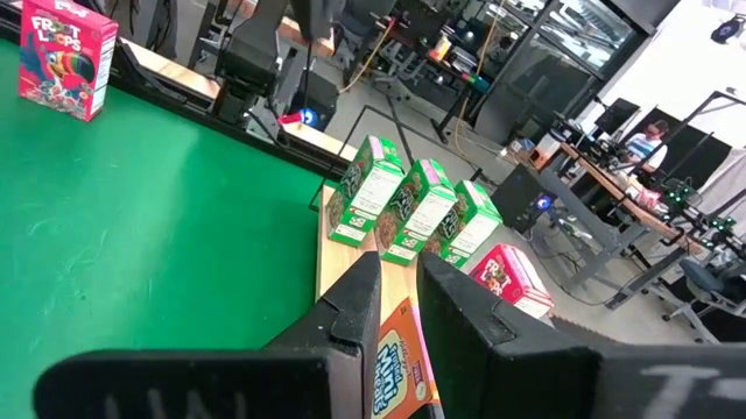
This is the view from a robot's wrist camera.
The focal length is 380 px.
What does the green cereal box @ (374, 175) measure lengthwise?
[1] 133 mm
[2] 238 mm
1
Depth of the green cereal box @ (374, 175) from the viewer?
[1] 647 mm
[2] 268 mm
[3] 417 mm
3
